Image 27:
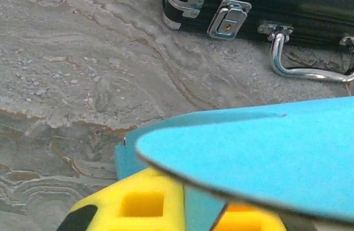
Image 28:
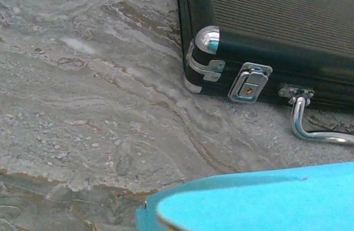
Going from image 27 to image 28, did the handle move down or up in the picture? down
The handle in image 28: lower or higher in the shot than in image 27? lower
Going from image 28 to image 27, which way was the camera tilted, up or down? down
